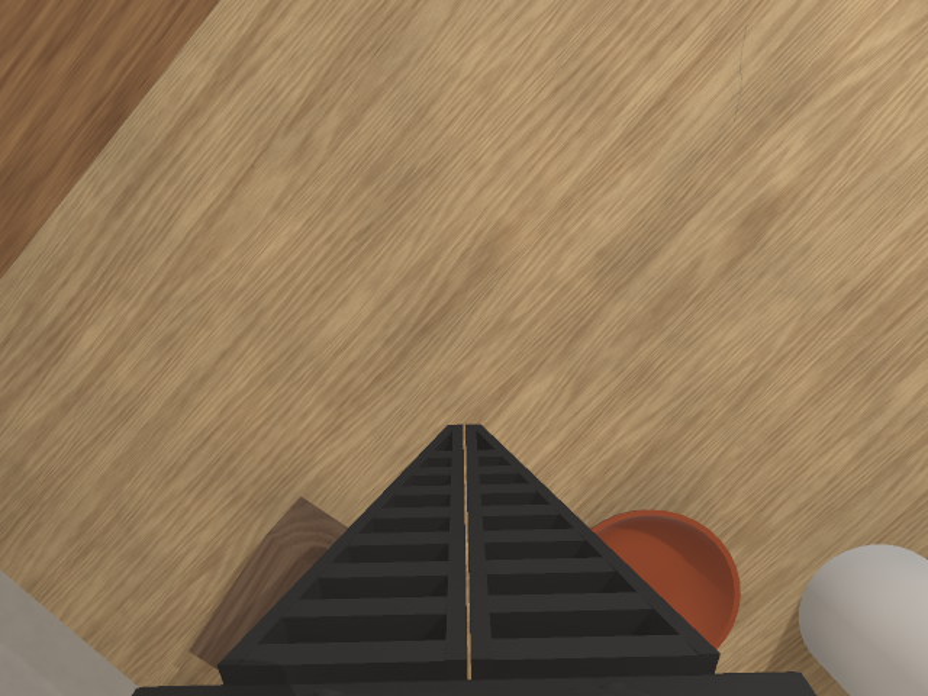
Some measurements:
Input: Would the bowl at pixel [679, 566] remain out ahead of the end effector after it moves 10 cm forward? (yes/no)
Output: No.
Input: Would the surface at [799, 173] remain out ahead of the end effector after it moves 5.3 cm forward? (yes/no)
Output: Yes.
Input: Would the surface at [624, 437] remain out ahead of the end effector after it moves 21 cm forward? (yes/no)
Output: No.
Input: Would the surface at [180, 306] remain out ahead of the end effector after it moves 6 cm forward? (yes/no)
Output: Yes.
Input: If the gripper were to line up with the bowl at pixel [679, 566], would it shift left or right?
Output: Right.
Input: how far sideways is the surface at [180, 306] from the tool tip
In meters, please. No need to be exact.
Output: 0.15 m to the left.
